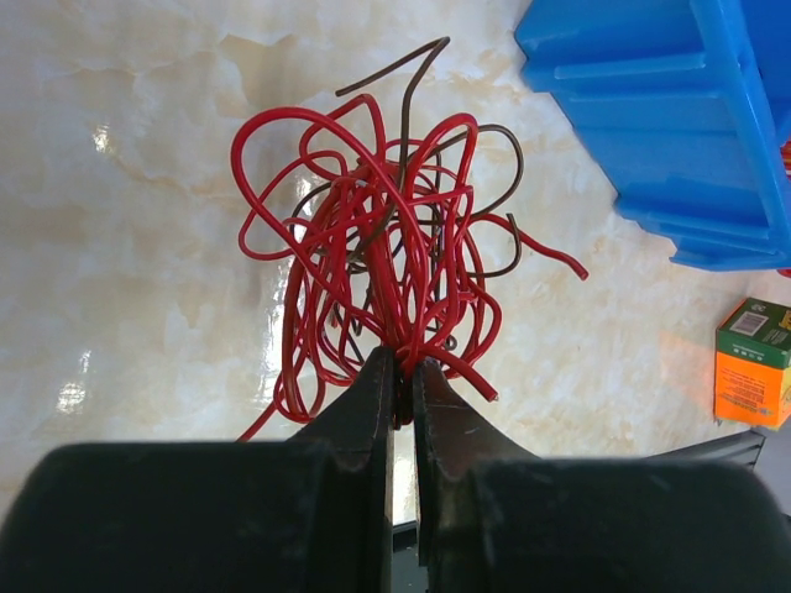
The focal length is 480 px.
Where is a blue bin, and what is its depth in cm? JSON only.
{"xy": [671, 89], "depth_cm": 21.0}
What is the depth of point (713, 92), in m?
0.198
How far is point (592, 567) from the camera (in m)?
0.029
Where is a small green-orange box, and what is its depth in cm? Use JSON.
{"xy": [754, 339], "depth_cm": 49.8}
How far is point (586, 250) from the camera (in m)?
0.349
